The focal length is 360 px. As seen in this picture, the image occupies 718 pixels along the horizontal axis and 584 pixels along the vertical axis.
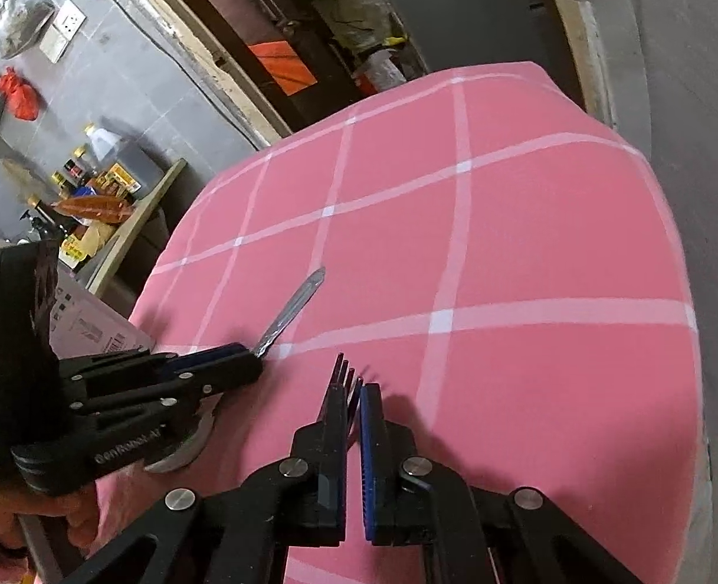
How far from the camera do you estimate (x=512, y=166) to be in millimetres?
172

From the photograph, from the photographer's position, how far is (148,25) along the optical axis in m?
0.510

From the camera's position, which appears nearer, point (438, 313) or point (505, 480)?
point (505, 480)

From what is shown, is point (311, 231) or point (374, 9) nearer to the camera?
point (311, 231)

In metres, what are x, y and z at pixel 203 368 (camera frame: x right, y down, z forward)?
(-0.081, 0.040, 0.175)

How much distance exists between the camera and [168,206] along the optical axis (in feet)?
2.928

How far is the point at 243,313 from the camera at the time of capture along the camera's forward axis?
0.243 m

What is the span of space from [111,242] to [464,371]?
2.790 feet

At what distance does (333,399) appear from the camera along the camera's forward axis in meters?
0.114

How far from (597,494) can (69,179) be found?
1237 mm

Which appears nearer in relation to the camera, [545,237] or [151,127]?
[545,237]

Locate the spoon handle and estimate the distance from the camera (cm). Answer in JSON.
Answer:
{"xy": [294, 304], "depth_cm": 21.5}

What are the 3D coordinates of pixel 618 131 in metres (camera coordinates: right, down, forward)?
(0.573, -0.356, 0.592)

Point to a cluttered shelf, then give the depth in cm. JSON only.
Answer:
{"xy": [108, 201], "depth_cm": 71.9}

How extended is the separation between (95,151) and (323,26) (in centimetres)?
116.3

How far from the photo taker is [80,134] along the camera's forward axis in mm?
713

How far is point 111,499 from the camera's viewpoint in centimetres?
19.2

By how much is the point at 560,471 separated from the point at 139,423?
15.4 centimetres

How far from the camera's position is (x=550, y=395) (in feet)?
0.333
